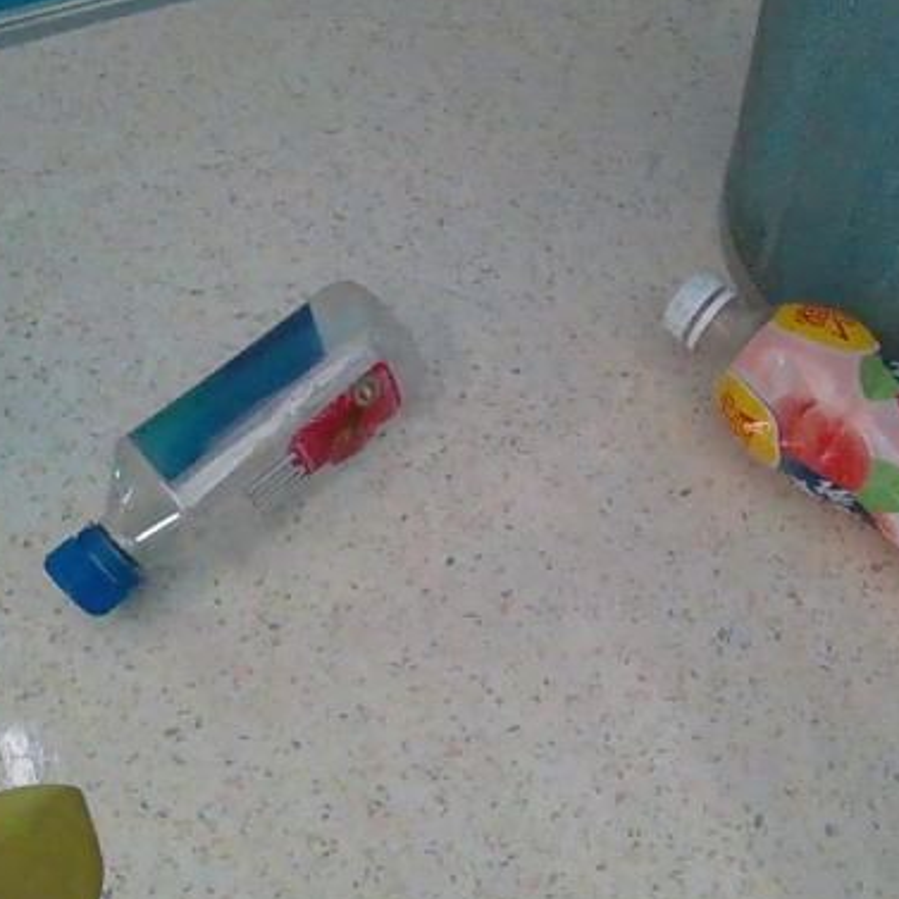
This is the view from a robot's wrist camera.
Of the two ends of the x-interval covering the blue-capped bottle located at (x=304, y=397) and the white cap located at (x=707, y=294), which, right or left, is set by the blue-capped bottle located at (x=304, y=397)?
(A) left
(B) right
A

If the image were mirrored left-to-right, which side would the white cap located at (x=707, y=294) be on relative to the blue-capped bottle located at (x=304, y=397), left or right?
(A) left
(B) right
A

